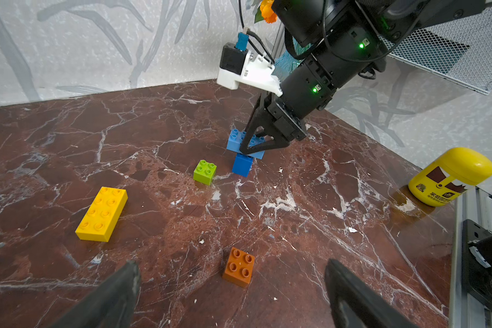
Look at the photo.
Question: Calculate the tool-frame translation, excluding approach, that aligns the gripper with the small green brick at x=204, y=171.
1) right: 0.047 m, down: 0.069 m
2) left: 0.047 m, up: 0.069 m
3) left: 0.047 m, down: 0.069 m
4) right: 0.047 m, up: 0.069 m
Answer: 3

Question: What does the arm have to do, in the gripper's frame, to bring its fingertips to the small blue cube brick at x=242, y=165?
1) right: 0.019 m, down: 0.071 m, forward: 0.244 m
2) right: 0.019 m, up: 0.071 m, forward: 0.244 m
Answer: 1

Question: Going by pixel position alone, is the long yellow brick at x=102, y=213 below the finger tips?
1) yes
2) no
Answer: 2

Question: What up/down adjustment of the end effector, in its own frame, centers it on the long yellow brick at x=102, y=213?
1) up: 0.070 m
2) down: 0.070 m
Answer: 2

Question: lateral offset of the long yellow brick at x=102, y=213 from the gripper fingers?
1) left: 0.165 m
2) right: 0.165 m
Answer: 1

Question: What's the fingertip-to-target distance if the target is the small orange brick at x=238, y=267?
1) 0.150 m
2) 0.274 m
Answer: 1

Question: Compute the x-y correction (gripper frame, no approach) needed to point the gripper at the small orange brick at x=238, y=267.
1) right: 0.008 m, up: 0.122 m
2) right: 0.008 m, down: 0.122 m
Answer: 2

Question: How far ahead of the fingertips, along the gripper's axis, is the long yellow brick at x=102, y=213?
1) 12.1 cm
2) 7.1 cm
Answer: 1

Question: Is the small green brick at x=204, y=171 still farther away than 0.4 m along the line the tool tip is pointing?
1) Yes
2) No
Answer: 2

